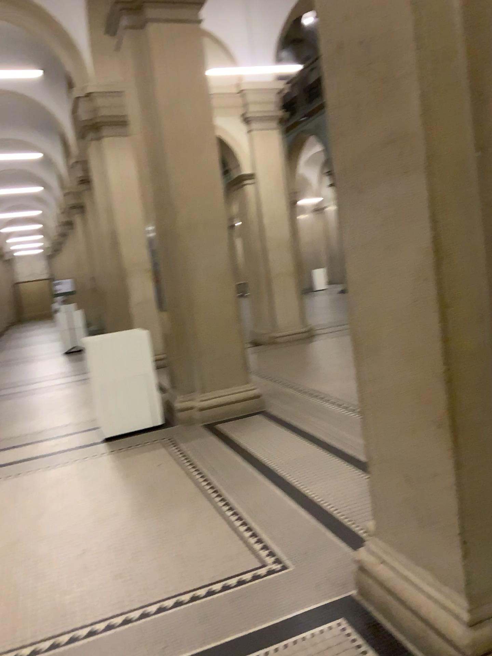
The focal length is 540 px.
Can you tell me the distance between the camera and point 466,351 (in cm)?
175

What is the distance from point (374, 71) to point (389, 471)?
147cm

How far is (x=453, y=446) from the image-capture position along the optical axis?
1.81m

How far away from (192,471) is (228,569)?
57.1 inches

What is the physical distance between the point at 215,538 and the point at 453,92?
252 cm

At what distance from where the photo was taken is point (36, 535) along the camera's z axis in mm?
3426

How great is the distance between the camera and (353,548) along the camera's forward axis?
282cm

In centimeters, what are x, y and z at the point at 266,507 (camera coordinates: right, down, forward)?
(12, 113, 339)

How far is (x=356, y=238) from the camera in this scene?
210cm

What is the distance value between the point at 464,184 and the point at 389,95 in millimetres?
383

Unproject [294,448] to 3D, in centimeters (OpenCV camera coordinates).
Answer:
(39, 99, 440)

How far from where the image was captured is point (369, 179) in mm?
1952

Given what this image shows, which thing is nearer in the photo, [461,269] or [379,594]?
[461,269]

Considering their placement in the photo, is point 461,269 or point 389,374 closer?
point 461,269

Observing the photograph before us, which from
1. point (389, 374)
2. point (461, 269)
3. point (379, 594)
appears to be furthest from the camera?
point (379, 594)

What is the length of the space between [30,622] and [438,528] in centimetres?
191

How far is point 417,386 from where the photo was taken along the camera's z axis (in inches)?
74.6

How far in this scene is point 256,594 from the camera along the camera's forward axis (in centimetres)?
252

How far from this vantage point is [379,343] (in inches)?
81.3

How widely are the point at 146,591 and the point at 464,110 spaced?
2494 millimetres

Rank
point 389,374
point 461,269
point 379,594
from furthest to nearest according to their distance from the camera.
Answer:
point 379,594 > point 389,374 > point 461,269

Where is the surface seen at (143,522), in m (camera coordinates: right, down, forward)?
(-0.65, 1.23, 3.42)

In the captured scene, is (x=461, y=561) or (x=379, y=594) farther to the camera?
(x=379, y=594)
